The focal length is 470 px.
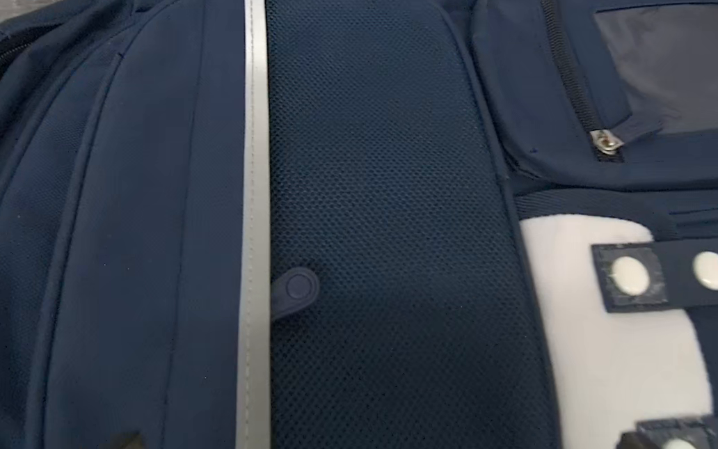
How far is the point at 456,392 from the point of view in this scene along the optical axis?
0.147 meters

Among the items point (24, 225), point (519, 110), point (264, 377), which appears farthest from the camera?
point (519, 110)

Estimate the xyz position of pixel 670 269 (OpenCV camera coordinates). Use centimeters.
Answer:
(11.5, 1.5, 17.1)

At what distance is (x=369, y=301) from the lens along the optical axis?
0.158 metres

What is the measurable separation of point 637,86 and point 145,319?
8.95 inches

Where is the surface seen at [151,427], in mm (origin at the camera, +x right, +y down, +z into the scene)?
(-57, 52, 135)

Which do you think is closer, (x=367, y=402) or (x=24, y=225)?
(x=367, y=402)

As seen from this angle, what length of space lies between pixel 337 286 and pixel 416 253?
0.030 metres

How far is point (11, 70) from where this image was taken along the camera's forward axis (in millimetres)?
202

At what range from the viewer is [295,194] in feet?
0.574

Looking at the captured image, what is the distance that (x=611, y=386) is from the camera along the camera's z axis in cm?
15.6

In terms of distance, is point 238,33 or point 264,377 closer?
point 264,377

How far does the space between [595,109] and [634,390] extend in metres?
0.114

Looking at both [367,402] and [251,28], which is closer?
[367,402]

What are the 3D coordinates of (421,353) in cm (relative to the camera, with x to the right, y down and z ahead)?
(2.0, 3.8, 15.2)

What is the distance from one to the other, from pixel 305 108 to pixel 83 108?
0.096 metres

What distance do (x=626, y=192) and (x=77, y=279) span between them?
0.679 ft

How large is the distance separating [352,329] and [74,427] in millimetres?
82

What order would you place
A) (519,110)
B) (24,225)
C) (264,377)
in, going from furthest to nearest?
(519,110) > (24,225) > (264,377)

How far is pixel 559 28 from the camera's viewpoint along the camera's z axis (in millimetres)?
231

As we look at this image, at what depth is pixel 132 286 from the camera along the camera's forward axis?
154 millimetres

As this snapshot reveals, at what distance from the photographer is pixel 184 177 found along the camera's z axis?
6.88 inches

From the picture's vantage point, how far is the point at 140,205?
168 millimetres
